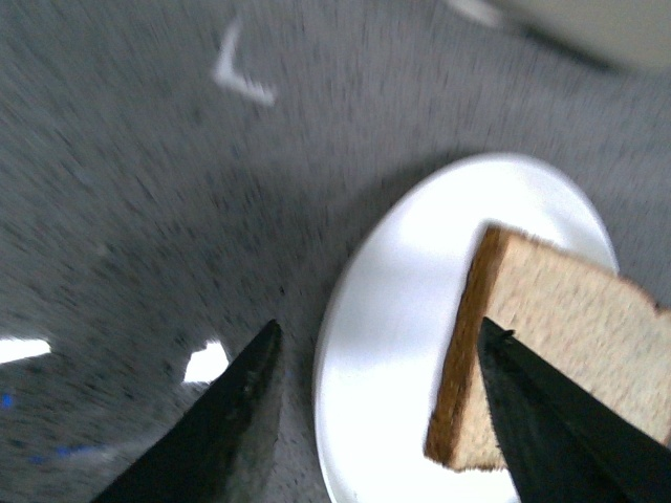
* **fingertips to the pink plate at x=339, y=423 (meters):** Pink plate not visible.
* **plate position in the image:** x=387, y=304
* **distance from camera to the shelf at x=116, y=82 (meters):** No shelf visible.
